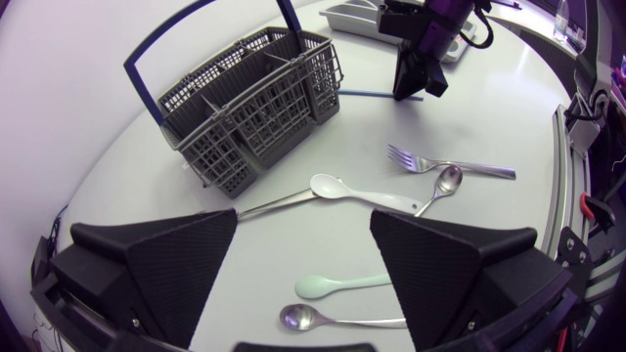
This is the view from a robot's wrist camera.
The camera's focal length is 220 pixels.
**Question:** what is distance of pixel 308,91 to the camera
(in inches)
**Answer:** 10.2 in

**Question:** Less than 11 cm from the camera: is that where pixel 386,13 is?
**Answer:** no

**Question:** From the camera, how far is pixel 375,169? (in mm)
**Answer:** 259 mm

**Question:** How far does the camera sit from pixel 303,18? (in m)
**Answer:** 0.626 m

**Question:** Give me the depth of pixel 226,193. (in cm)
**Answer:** 26.4 cm

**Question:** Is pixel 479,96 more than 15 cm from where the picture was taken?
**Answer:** yes

